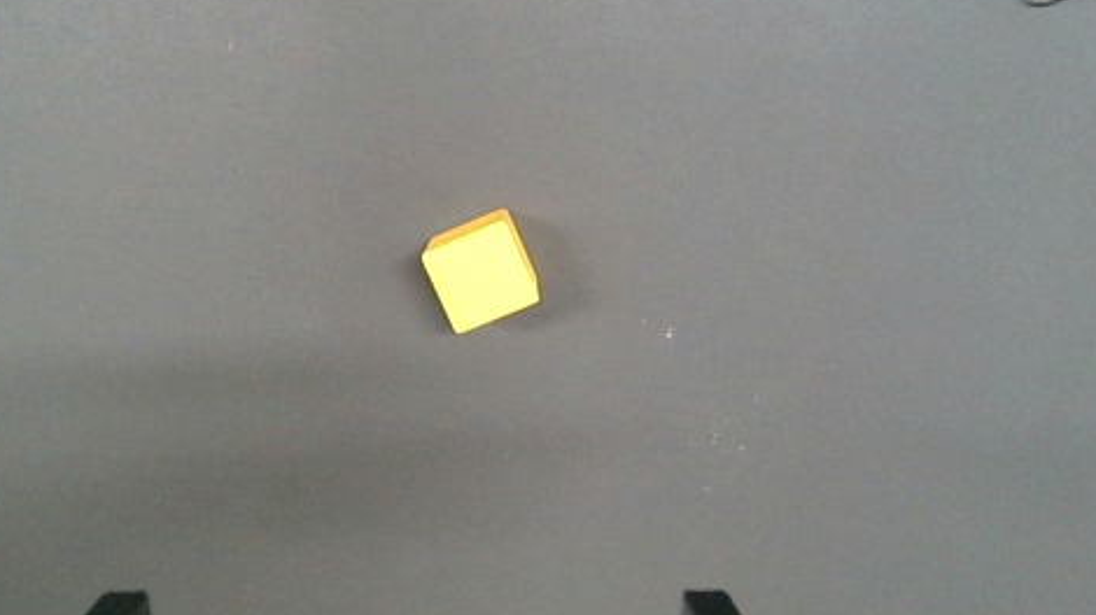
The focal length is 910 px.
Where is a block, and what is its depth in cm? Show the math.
Position in the image: (479, 271)
Edges: (461, 224), (500, 321)
Size in the image = √((500 − 461)² + (321 − 224)²) = 105 px
Real size ≈ 5.9 cm
Distance = focal length × real size ÷ size in the image = 910 × 5.9 ÷ 105 = 51.1 cm
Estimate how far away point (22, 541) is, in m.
0.608
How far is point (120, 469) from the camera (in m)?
0.590
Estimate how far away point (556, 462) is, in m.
0.571
